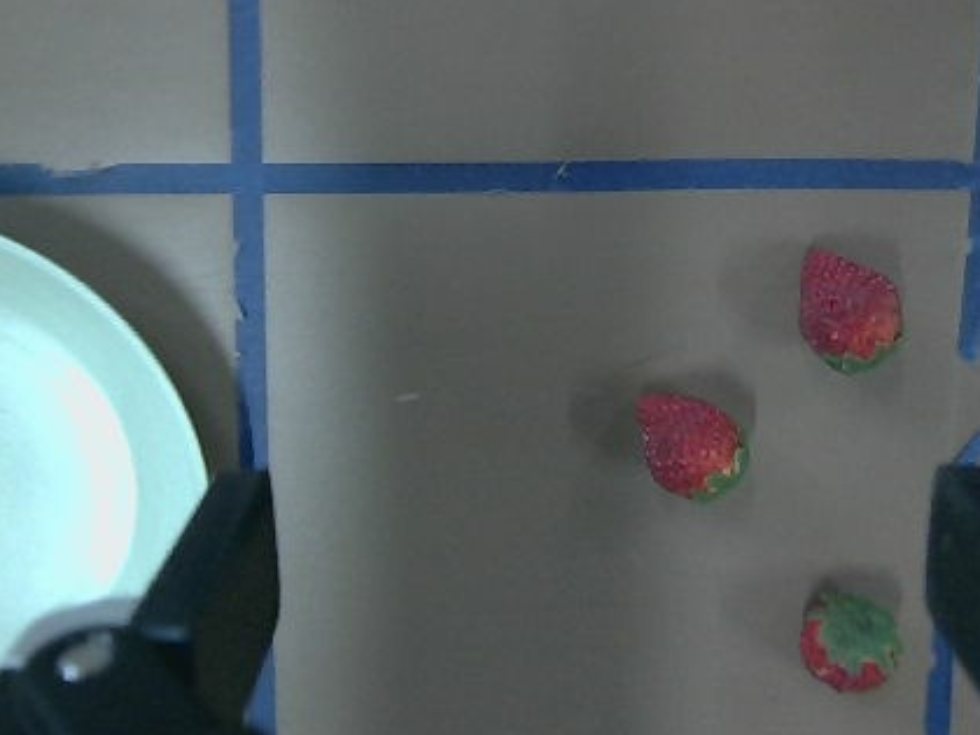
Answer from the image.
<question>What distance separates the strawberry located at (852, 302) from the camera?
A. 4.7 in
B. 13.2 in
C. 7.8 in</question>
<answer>B</answer>
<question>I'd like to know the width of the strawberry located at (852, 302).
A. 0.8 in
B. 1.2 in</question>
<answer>B</answer>
